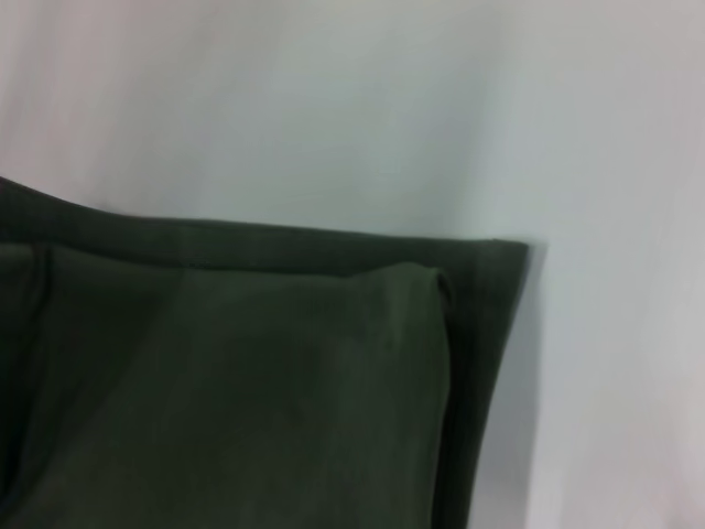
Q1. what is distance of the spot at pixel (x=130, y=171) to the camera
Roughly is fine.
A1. about 38 centimetres

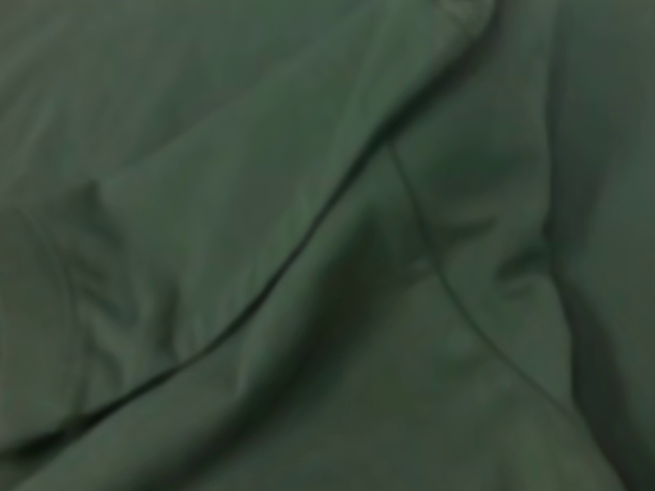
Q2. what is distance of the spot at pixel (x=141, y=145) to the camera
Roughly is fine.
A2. about 32 centimetres

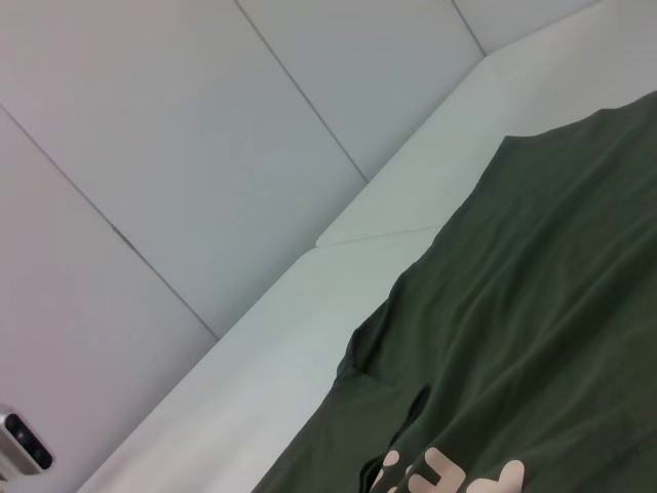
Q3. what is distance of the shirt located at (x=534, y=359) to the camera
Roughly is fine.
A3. about 43 centimetres

